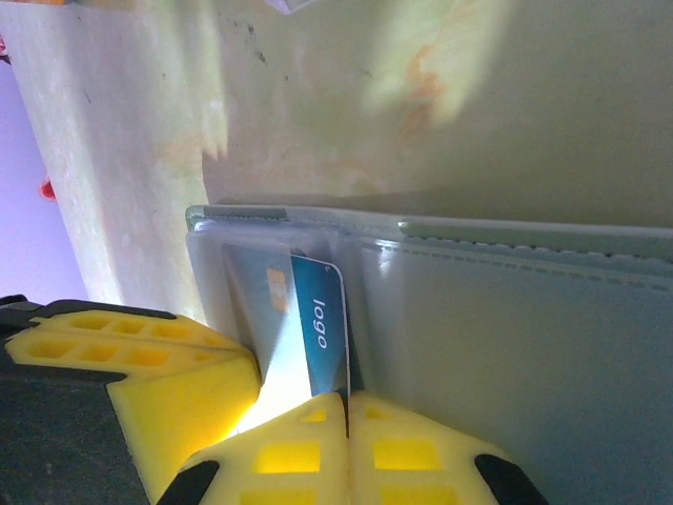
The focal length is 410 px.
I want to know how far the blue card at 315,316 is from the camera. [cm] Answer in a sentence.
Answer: From where the picture was taken, the blue card at 315,316 is about 10.1 cm away.
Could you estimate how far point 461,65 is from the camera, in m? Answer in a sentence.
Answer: The z-distance from the camera to point 461,65 is 0.062 m.
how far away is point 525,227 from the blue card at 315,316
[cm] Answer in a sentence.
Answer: From the blue card at 315,316 to point 525,227 it is 5.5 cm.
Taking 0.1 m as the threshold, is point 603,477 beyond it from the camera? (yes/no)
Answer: No
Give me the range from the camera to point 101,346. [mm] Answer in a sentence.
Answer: Point 101,346 sits 112 mm from the camera.
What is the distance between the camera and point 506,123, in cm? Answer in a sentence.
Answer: The distance from the camera to point 506,123 is 5.9 cm.
